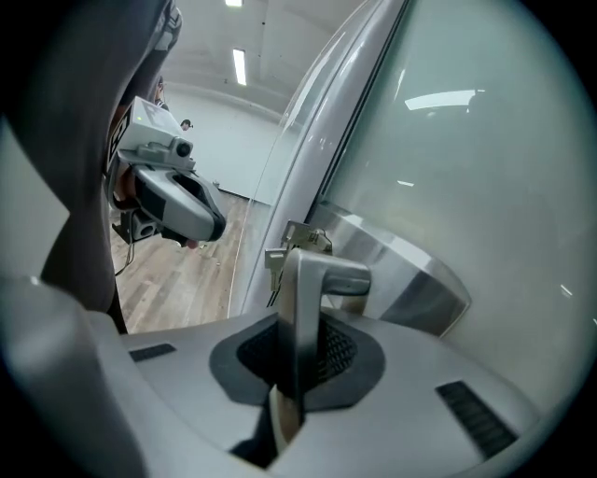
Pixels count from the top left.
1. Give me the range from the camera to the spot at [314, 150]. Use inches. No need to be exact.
I'd say 7 inches.
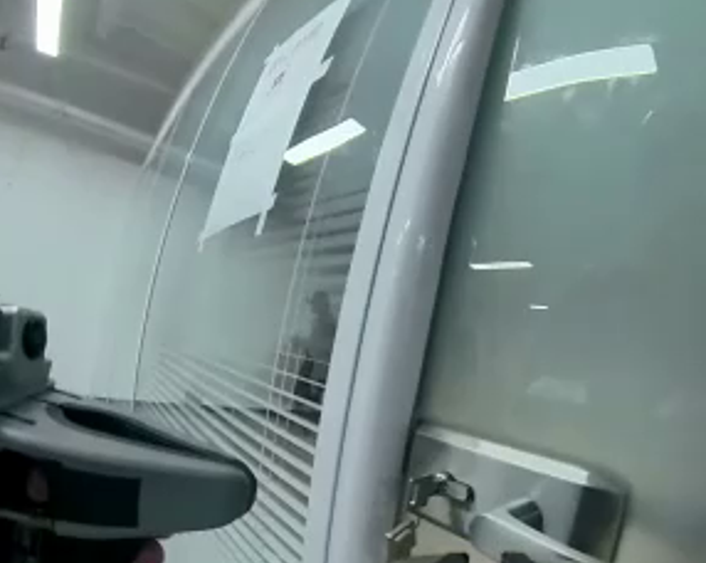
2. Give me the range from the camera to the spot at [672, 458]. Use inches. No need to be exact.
I'd say 5 inches.
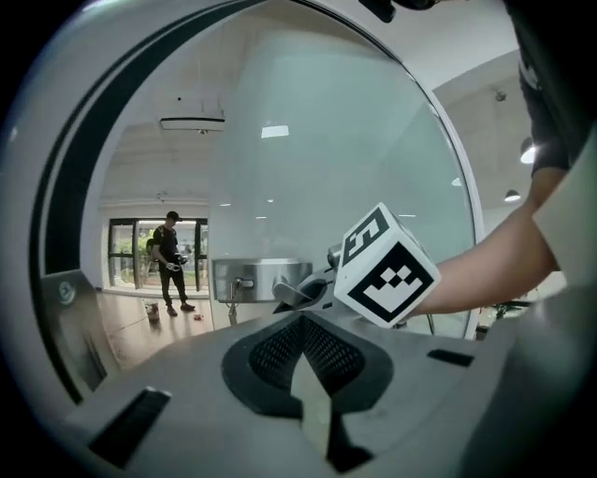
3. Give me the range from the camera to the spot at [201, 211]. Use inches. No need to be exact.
I'd say 117 inches.
